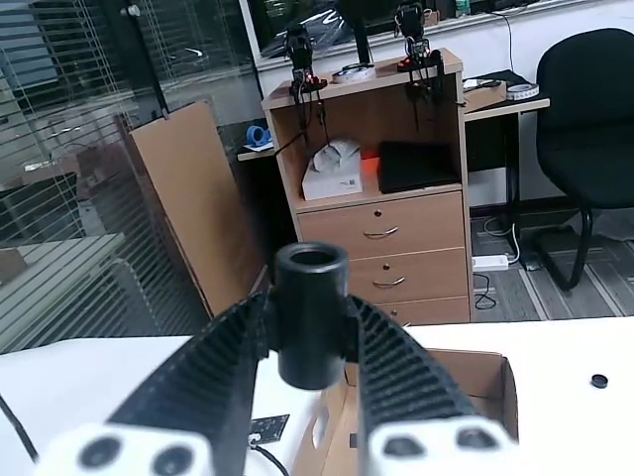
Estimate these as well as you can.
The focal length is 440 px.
The wooden drawer cabinet — real length (millimeters)? Roughly is fine.
about 563 mm
What does the black cylindrical sleeve measure across (millimeters)? Roughly is fine.
about 20 mm
How long is it, the black cylindrical sleeve (millimeters)? Roughly is fine.
about 45 mm
Of the two, the wooden drawer cabinet and the white table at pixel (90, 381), which is closest to the camera?
the white table
Which is at less depth: the black cylindrical sleeve or the black office chair?
the black cylindrical sleeve
How far is the white table to the black office chair at pixel (589, 110) (millimeters)? Roughly is fine.
about 2448 mm
